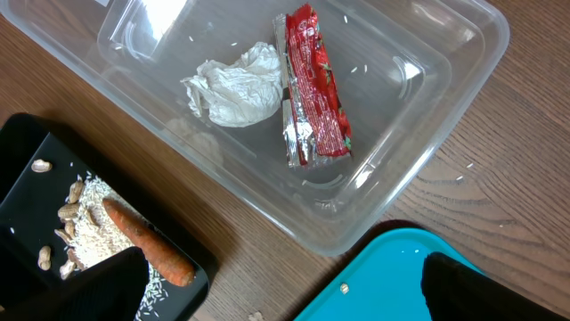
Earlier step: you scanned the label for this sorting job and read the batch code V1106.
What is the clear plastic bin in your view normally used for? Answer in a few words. Holding or storing things
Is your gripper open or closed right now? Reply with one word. Open
What's the distance to the small red wrapper @ column 313, row 89 from the camera position? 9.4 in
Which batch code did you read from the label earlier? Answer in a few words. Batch code V1106
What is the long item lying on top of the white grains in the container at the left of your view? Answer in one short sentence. It is an orange carrot.
How far does the camera sit from the crumpled white napkin @ column 233, row 86? 9.7 in
What distance is the flat black tray @ column 31, row 174 from the camera at? 13.0 in
